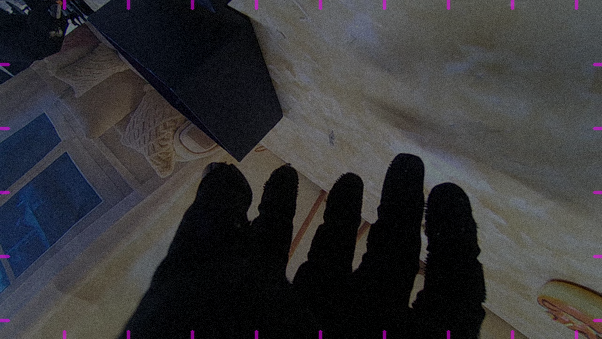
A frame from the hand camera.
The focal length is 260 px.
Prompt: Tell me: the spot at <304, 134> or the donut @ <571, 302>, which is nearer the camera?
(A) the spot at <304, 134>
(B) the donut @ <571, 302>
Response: (B) the donut @ <571, 302>

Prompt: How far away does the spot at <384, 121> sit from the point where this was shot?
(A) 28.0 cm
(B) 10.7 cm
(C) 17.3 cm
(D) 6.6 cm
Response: (C) 17.3 cm

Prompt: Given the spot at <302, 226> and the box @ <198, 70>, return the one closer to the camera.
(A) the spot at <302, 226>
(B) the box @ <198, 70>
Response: (B) the box @ <198, 70>

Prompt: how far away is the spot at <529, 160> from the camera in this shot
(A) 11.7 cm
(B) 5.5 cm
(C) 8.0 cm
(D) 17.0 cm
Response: (A) 11.7 cm

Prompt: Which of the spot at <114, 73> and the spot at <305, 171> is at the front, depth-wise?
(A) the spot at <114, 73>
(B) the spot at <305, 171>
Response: (B) the spot at <305, 171>

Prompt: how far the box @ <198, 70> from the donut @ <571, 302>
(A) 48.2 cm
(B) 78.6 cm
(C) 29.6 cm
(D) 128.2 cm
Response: (C) 29.6 cm

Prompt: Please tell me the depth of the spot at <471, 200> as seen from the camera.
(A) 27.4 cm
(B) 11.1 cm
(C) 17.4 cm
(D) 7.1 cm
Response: (C) 17.4 cm

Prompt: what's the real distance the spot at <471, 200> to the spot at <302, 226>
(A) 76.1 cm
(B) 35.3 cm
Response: (B) 35.3 cm

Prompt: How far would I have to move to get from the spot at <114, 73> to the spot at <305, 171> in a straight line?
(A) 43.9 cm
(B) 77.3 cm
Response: (B) 77.3 cm

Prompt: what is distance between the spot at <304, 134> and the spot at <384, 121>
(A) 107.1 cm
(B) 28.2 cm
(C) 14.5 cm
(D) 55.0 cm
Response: (C) 14.5 cm

